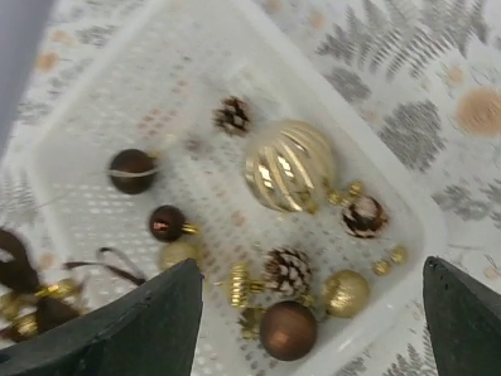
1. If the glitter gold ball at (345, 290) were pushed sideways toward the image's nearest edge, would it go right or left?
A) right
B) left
A
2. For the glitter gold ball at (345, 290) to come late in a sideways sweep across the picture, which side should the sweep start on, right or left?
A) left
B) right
A
